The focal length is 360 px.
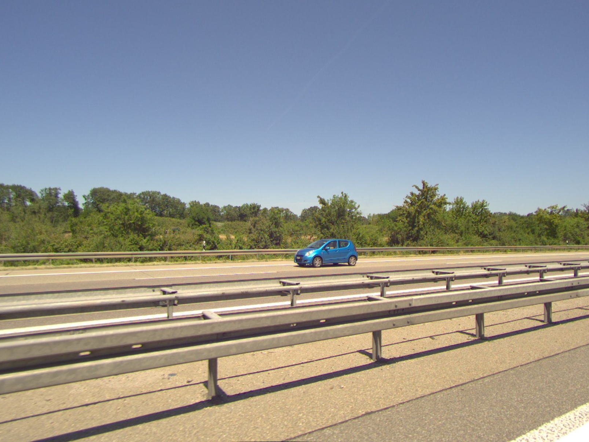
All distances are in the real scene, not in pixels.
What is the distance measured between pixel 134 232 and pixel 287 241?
11556mm

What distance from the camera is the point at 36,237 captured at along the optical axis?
67.1 feet

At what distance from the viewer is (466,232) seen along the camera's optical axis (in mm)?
41805

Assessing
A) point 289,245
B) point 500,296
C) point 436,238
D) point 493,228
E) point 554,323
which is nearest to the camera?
point 500,296

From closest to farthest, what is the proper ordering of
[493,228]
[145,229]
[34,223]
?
[34,223] → [145,229] → [493,228]

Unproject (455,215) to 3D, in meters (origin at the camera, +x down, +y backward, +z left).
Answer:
(-0.66, -47.13, -20.47)

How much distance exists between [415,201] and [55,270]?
3150cm

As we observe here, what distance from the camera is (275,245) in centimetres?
2865

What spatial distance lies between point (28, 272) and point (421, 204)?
108ft

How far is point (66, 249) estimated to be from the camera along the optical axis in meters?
21.1

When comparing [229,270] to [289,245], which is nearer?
[229,270]

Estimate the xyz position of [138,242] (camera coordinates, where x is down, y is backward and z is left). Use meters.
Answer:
(1.40, -23.51, 10.28)

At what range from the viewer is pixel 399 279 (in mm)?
7833

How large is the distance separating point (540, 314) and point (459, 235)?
3783 cm

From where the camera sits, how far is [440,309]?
431 centimetres

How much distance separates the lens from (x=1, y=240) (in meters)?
19.6

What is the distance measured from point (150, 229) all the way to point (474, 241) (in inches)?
1423

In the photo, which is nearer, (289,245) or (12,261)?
(12,261)

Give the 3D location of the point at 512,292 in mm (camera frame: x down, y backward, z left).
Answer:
(978, -5296, -3090)

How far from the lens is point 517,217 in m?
51.5

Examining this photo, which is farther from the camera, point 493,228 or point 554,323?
point 493,228

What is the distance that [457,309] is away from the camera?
4.50m

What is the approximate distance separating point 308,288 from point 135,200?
2089 centimetres
